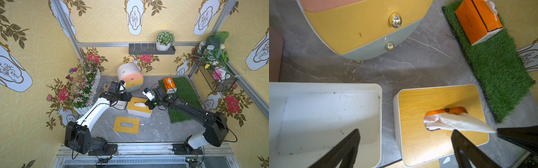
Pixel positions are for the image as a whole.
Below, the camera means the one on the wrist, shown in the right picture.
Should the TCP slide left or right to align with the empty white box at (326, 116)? left
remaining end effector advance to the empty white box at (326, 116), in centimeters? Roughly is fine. 10
